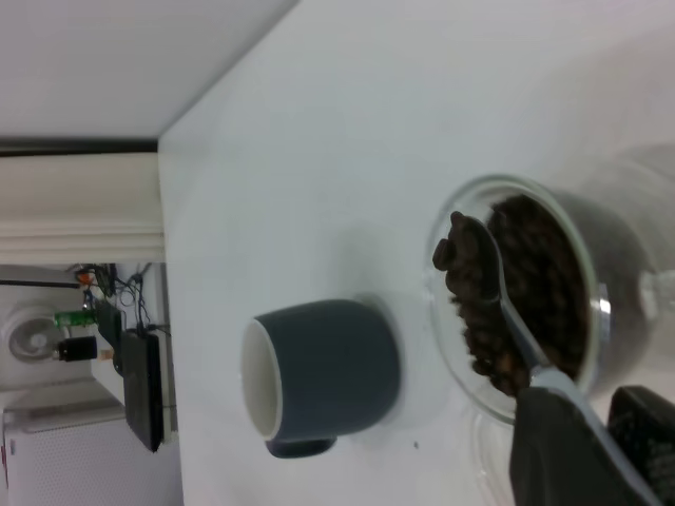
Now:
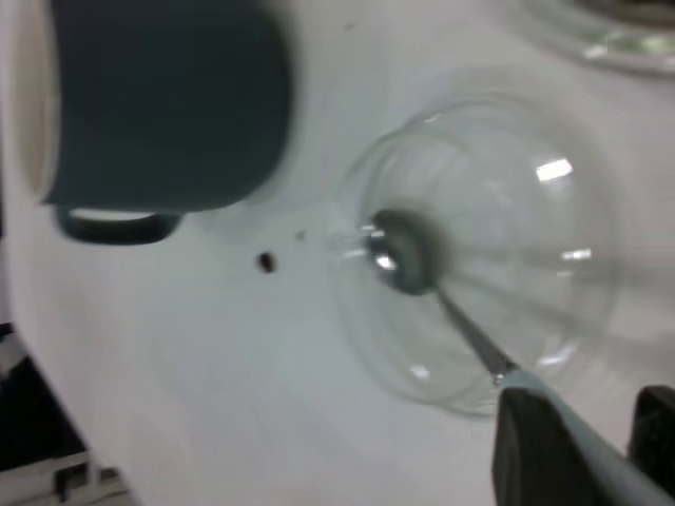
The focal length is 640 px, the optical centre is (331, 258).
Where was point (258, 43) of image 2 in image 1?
[381, 334]
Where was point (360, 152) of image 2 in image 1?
[446, 394]
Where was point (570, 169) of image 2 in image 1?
hidden
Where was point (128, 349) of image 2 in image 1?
out of view
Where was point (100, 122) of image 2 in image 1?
[304, 394]
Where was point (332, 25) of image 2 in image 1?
[421, 323]
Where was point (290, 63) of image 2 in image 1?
[399, 341]
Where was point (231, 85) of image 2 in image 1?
[369, 361]
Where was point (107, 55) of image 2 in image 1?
[306, 358]
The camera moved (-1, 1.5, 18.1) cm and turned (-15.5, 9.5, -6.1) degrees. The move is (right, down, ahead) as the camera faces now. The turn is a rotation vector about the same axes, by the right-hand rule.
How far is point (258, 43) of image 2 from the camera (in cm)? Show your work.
Match in image 1: (381, 334)
Lens distortion: small
With the camera's turn undone = (381, 334) rotated by (15.5, -9.5, 6.1) degrees = (275, 159)
Parallax in y = 159 - 43 = 116 px
Pixels from centre = 159 - 258 = -99 px
Depth = (focal length × move down - pixels from centre × move ahead) / parallax = (640 × 1.5 - (-99) × 18.1) / 116 = (960 - (-1791.9)) / 116 = 2751.9 / 116 = 23.7 cm
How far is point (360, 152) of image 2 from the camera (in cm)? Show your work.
Match in image 1: (446, 394)
Lens distortion: small
With the camera's turn undone = (446, 394) rotated by (15.5, -9.5, 6.1) degrees = (332, 224)
Parallax in y = 224 - 152 = 72 px
Pixels from centre = 224 - 258 = -34 px
Depth = (focal length × move down - pixels from centre × move ahead) / parallax = (640 × 1.5 - (-34) × 18.1) / 72 = (960 - (-615.4)) / 72 = 1575.4 / 72 = 21.9 cm
